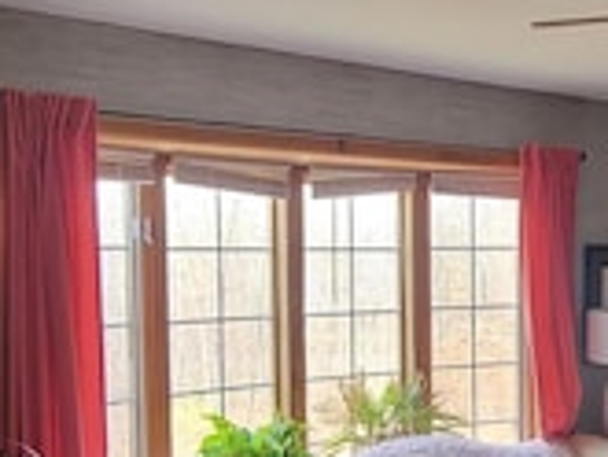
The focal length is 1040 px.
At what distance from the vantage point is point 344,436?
13.3 feet

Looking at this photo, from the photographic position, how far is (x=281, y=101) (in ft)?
12.6

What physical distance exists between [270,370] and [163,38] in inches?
48.9

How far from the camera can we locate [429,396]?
13.8 ft

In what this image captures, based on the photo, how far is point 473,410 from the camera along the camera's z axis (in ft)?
14.8

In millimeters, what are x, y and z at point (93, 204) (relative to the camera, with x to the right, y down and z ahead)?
(-612, -63, 3346)

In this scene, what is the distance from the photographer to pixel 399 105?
4131 mm

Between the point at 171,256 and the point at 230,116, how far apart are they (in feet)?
1.71

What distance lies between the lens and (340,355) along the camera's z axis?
13.5ft

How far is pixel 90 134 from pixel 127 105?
20 centimetres

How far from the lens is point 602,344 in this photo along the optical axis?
445 centimetres

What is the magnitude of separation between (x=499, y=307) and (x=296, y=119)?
1.34 meters

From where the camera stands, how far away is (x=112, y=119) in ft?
11.3

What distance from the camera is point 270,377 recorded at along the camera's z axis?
3.94m

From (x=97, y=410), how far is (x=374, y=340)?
1274 mm

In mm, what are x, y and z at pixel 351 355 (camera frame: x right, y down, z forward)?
(206, 509, 4136)

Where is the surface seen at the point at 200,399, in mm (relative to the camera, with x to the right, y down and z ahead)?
(-346, 616, 3778)

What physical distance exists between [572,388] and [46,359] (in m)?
2.31
